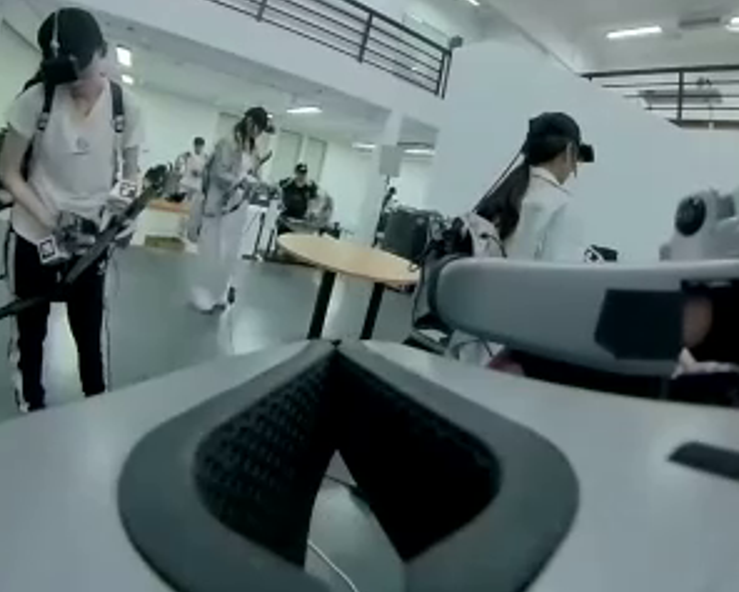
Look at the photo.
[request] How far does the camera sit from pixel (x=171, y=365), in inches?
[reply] 83.7
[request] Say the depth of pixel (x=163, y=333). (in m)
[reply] 2.449
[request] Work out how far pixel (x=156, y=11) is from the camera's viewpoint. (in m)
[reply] 2.891
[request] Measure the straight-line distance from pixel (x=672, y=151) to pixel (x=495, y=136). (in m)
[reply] 2.237
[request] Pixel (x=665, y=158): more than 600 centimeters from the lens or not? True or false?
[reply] False
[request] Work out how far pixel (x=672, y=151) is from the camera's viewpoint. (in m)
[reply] 3.197
